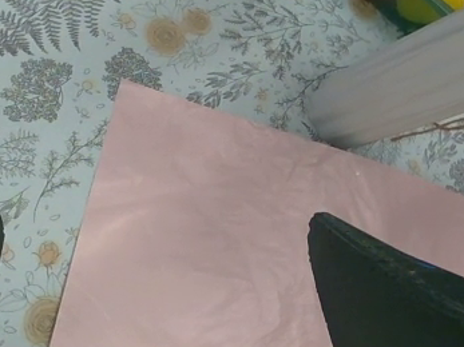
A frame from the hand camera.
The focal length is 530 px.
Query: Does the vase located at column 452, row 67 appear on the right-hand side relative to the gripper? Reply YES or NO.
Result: YES.
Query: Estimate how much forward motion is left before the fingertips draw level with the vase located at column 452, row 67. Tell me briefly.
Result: 22.7 cm from the fingertips.
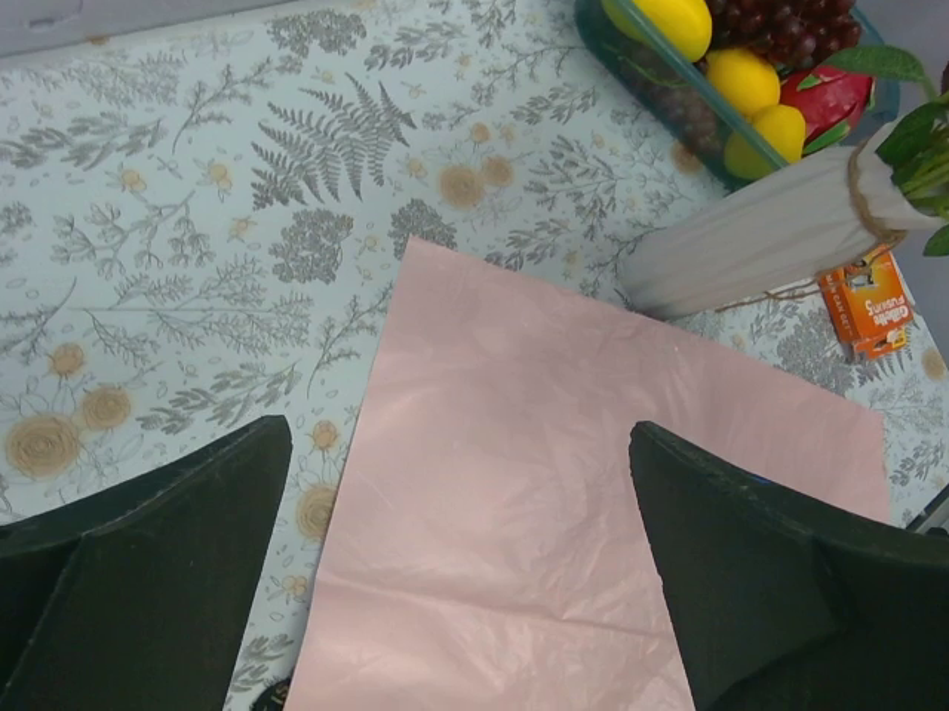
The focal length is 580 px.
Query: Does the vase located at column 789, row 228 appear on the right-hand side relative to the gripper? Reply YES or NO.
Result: YES.
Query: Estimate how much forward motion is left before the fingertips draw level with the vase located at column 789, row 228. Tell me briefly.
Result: 23.4 cm from the fingertips.
